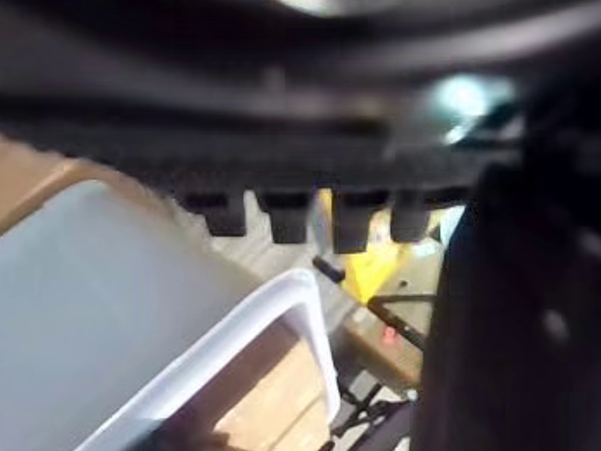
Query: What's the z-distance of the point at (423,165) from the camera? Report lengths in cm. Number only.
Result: 5.8
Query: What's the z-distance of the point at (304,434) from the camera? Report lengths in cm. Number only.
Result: 53.9
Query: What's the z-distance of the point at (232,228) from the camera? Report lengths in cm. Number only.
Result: 10.2
